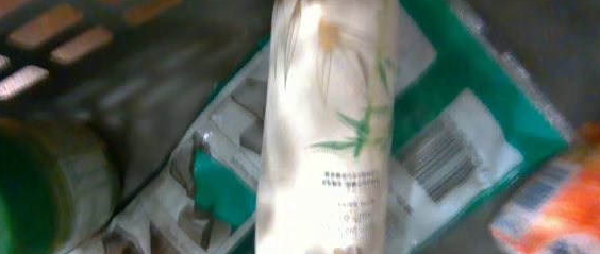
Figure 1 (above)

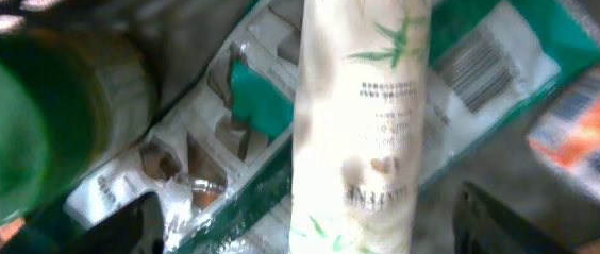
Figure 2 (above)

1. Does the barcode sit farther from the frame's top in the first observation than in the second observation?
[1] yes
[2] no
[1] yes
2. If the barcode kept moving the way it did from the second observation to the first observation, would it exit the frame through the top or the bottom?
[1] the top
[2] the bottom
[2] the bottom
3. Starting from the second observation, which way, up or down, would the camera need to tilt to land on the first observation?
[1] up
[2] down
[1] up
